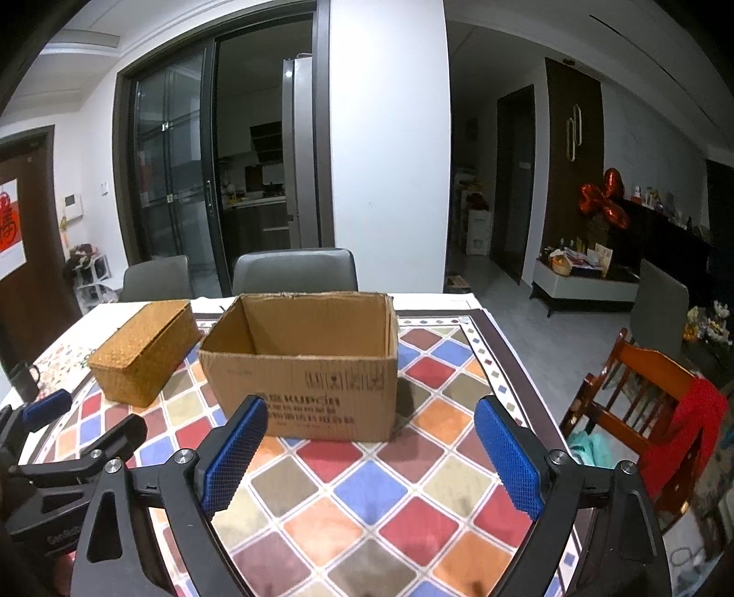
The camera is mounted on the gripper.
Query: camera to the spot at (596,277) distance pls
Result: 1.83 metres.
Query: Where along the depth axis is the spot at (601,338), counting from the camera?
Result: 1.73 metres.
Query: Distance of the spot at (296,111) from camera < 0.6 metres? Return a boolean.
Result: False
